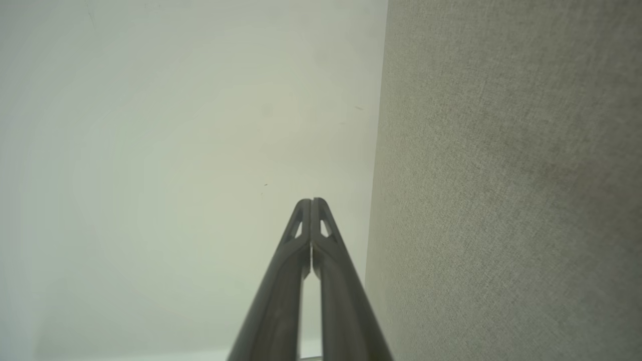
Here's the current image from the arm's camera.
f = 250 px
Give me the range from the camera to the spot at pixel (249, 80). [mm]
Approximately 403 millimeters

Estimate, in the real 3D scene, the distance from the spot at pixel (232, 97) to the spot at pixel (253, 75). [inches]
Approximately 2 inches

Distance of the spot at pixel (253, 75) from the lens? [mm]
Approximately 402 millimeters

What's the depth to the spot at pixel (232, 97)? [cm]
Approximately 41 centimeters

